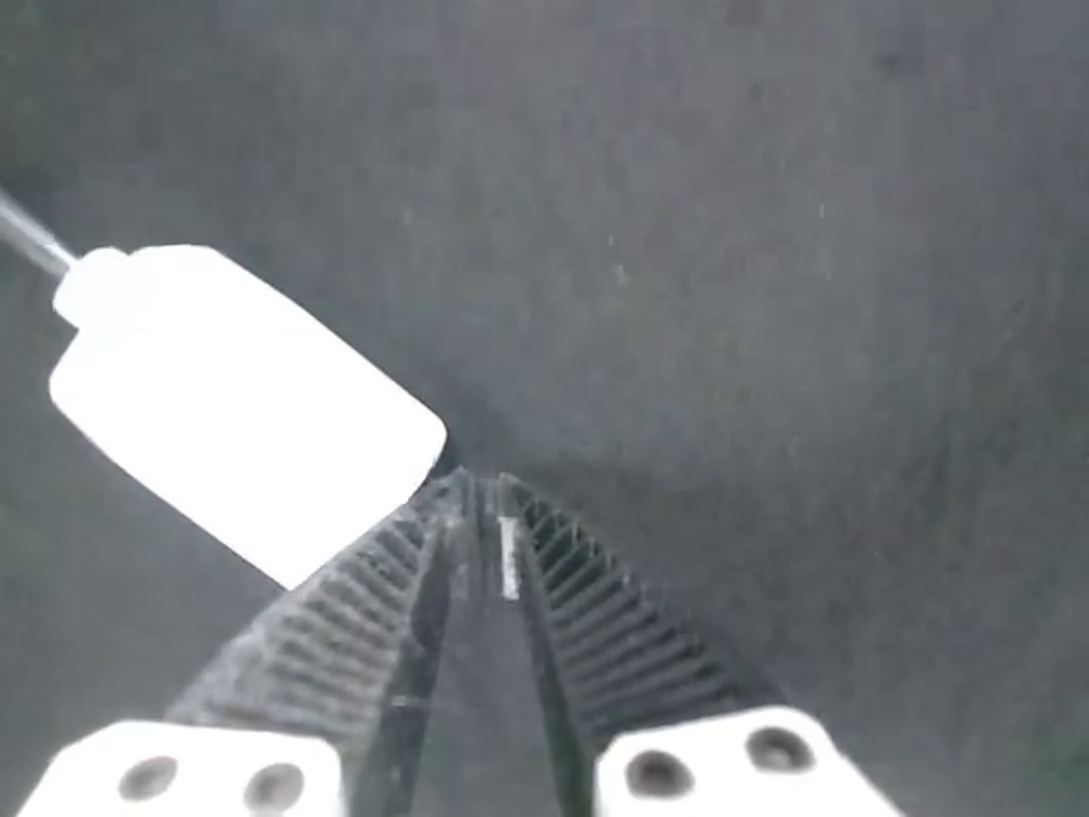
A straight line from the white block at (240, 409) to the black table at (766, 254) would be 8.3 centimeters long.
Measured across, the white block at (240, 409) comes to 3.7 centimeters.
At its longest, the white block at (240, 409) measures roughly 6.0 centimeters.
